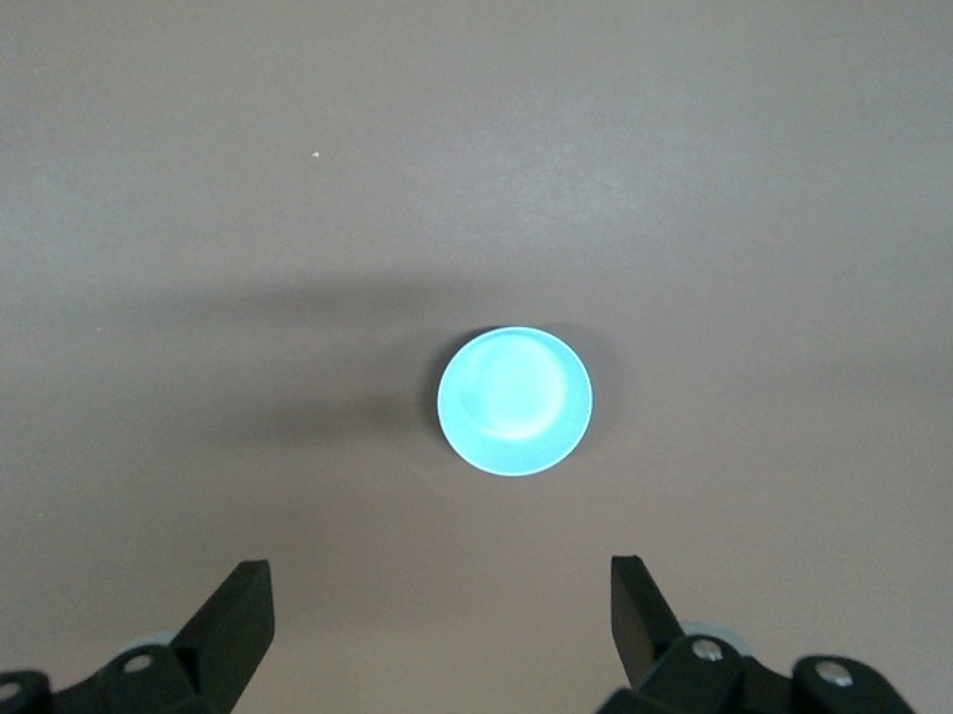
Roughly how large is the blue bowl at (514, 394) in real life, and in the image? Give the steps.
True span: about 12.4 cm
Edge pixels: (438, 401), (591, 401)
Span in pixels = 591 - 438 = 153 px
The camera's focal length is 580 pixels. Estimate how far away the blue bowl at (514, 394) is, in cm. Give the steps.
Distance from the camera = focal length * true span / span in pixels = 580 * 12.4 / 153 = 47.0 cm
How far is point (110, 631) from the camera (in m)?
0.530
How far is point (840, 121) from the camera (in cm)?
44.1
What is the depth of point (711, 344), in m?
0.480
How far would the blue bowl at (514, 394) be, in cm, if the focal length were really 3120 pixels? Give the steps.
Distance from the camera = focal length * true span / span in pixels = 3120 * 12.4 / 153 = 252.9 cm
